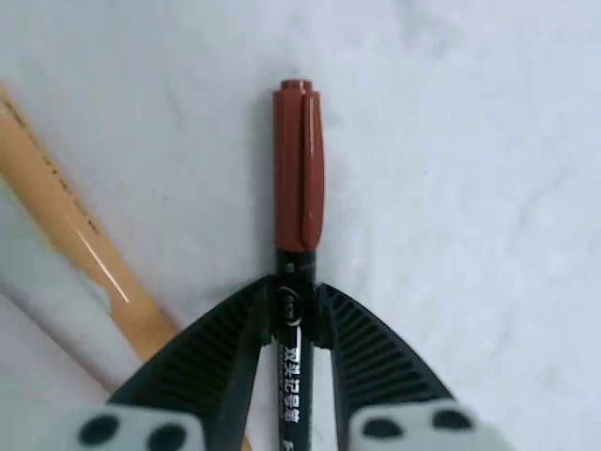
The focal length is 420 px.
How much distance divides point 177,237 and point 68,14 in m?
0.06

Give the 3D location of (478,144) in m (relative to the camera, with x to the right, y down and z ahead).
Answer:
(0.048, -0.023, 0.120)

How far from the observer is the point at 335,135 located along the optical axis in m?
0.12

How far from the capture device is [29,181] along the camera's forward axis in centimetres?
11.2

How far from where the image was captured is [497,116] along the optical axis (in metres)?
0.12

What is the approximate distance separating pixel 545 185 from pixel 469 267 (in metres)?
0.03

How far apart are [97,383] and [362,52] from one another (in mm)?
128

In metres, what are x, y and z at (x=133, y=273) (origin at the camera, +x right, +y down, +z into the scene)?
(-0.053, 0.014, 0.127)

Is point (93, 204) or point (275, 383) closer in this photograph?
point (93, 204)

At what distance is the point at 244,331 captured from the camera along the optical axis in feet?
0.34

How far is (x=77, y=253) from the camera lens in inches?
4.74

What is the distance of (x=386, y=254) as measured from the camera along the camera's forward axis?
0.424 feet

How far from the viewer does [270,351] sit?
5.33 inches

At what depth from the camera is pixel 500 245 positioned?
12.9 cm

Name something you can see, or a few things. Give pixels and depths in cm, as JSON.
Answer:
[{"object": "dark red-brown cap", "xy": [299, 169], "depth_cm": 11.5}, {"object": "yellow-orange wooden pencil", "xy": [85, 244], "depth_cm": 12.0}]

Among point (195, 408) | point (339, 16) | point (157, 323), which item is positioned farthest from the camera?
point (157, 323)

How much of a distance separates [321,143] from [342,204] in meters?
0.02

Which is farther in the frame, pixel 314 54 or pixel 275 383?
pixel 275 383
